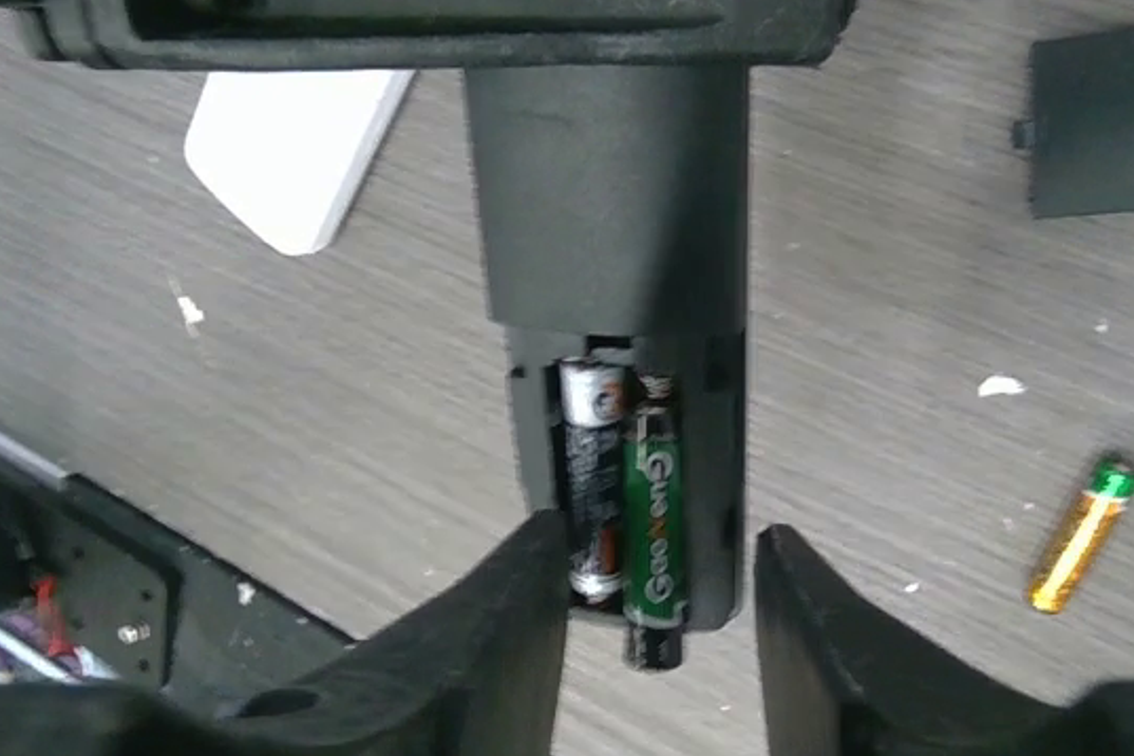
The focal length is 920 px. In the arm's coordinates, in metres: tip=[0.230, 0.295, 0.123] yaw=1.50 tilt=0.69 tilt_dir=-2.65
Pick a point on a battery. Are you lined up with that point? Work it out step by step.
Battery: at (590, 376)
Where the gripper would land if lowered vertically: (660, 535)
Offset right in the picture ≈ -0.006 m
Offset up in the picture ≈ 0.029 m
Picture right, in the arm's axes = (cos(yaw), sin(yaw)) = (cos(1.50), sin(1.50)) = (0.071, 0.997)
Picture up, in the arm's axes = (-sin(yaw), cos(yaw)) = (-0.997, 0.071)
Move = offset right * picture right + offset up * picture up = -0.006 * (0.071, 0.997) + 0.029 * (-0.997, 0.071) = (-0.029, -0.004) m
Target = tip + move = (0.230, 0.295) + (-0.029, -0.004) = (0.201, 0.291) m
Distance to move = sqrt((-0.029)^2 + (-0.004)^2) = 0.029 m
Lined up (within 0.02 m)? 0.029 >= 0.02, so no
